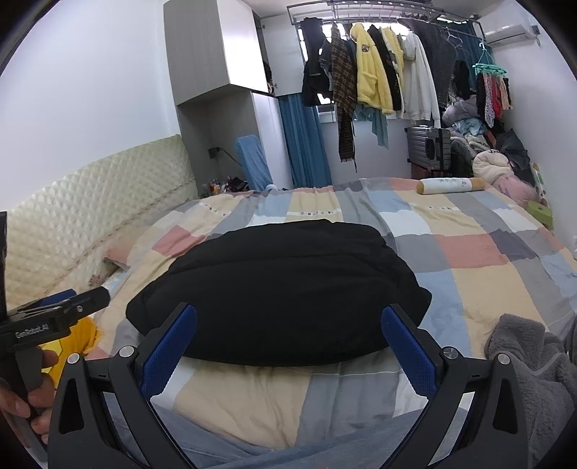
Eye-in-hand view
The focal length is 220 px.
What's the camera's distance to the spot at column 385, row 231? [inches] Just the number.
25.3
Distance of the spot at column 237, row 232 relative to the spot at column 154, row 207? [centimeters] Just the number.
86.6
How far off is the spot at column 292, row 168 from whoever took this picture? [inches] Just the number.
93.4
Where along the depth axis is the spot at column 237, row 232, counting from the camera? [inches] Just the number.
19.7
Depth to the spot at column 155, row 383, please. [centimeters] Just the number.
6.1
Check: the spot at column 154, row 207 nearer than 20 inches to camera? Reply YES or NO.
NO
